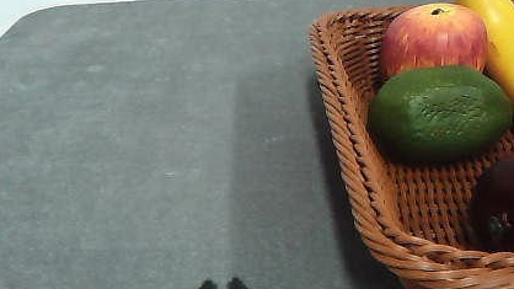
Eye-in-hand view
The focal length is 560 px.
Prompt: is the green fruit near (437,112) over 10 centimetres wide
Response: Nope.

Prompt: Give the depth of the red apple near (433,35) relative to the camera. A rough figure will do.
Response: 36 centimetres.

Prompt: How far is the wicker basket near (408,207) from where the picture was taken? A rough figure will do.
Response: 31 centimetres.

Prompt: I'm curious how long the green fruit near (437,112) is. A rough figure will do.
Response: 8 centimetres.

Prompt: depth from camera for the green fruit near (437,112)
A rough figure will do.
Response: 32 centimetres.

